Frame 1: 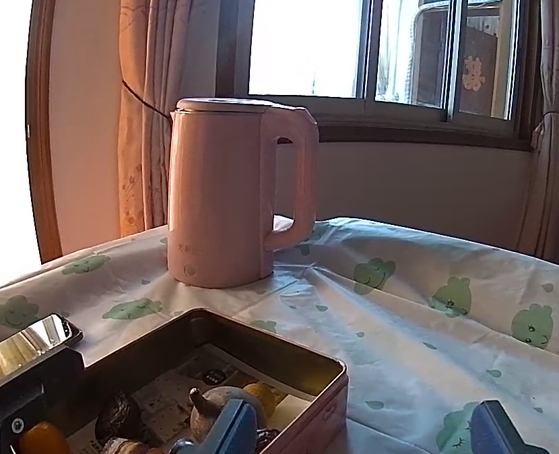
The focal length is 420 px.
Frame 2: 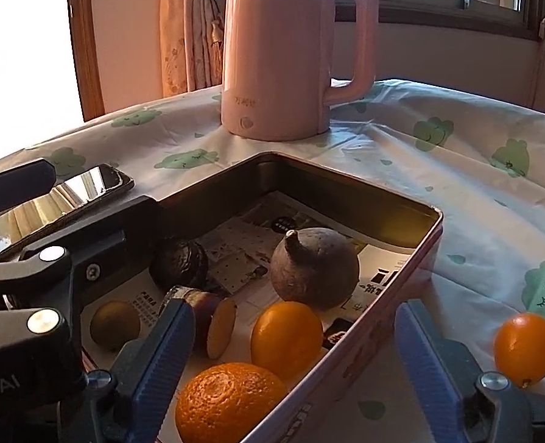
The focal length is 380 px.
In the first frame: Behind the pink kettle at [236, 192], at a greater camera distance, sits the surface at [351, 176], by 1.03 m.
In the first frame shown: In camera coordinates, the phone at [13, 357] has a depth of 0.33 m.
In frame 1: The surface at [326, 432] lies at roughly 0.24 m from the camera.
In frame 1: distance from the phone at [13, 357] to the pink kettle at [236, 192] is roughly 0.30 m
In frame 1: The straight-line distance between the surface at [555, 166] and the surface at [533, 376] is 2.14 m.
